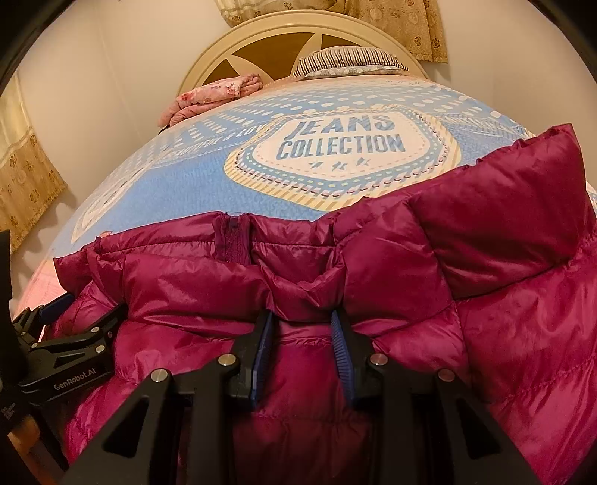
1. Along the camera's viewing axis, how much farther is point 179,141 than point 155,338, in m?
0.428 metres
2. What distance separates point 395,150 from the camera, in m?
0.239 metres
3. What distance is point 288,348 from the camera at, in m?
0.106 metres
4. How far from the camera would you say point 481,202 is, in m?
0.082 metres
